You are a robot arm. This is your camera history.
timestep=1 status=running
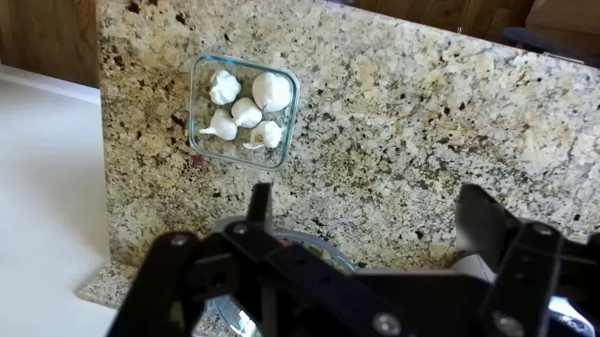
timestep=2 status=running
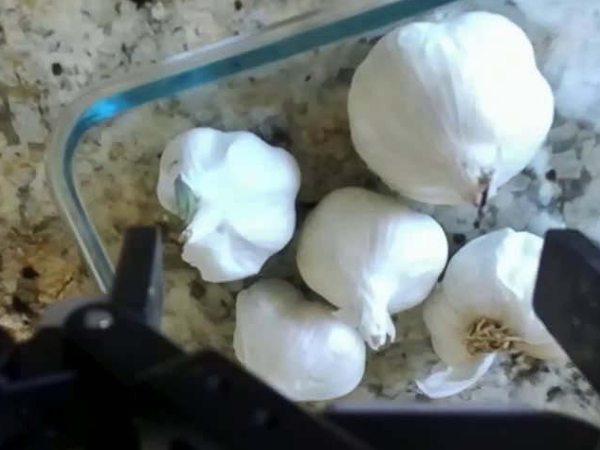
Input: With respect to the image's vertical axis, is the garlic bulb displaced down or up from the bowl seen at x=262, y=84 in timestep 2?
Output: down
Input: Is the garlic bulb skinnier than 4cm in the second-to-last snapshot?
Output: no
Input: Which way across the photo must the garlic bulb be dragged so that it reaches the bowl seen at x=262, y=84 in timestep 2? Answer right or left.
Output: left
